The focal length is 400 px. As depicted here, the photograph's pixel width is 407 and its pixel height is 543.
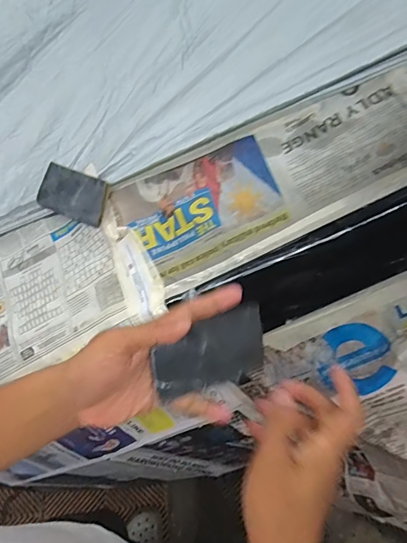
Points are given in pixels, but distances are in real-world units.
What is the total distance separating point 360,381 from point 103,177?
445 millimetres

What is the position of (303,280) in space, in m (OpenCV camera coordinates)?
(0.113, 0.010, 0.462)

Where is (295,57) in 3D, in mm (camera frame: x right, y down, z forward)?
(120, -279, 523)

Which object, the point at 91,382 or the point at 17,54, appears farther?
the point at 17,54

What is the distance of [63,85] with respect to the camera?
0.740m

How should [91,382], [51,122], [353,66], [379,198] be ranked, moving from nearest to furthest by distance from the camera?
[91,382], [379,198], [353,66], [51,122]

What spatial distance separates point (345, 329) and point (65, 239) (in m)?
0.424

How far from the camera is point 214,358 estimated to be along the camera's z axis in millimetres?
396

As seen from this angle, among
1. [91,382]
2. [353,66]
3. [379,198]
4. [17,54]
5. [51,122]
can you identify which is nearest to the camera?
[91,382]

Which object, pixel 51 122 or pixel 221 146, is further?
pixel 51 122

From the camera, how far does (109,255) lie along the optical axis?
581 mm

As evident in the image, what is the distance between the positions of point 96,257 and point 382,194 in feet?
1.263

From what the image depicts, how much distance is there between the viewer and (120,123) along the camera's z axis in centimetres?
63.5

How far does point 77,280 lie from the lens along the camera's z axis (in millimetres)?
590

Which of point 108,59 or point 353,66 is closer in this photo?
point 353,66

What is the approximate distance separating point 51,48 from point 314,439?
2.809 feet

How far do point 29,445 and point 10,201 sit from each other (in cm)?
45.6

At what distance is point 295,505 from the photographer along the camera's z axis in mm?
320

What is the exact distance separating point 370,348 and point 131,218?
0.355 m

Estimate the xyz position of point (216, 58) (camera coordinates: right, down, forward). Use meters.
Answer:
(0.019, -0.311, 0.584)

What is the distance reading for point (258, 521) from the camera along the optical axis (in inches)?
12.62

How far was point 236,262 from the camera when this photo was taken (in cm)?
49.3

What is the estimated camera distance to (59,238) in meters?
0.631
